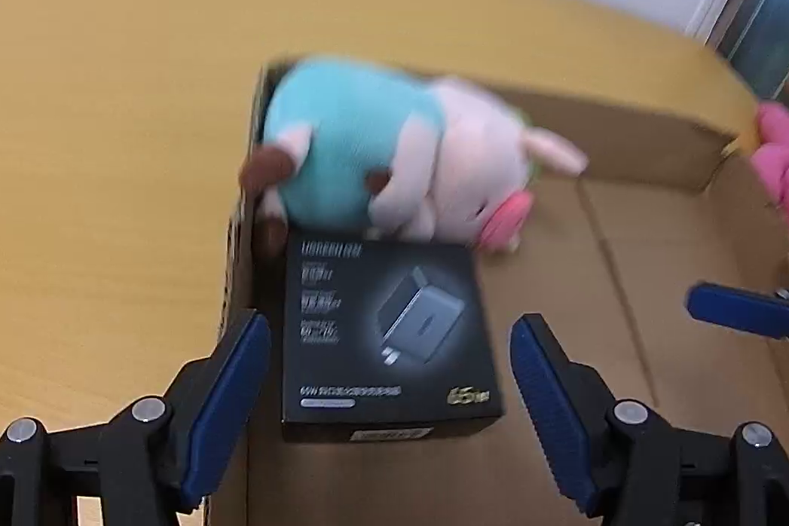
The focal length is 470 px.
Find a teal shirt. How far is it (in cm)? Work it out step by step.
Position in the image: (358, 105)
Opposite edges: (283, 203), (392, 70)
Apparent span = sqrt((392 - 283)^2 + (203 - 70)^2) = 172 px
Physical span: about 9.8 cm
Depth = focal length * physical span / apparent span = 470 * 9.8 / 172 = 26.8 cm
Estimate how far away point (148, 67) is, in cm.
38.6
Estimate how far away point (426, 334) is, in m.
0.220
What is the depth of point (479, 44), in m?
0.530
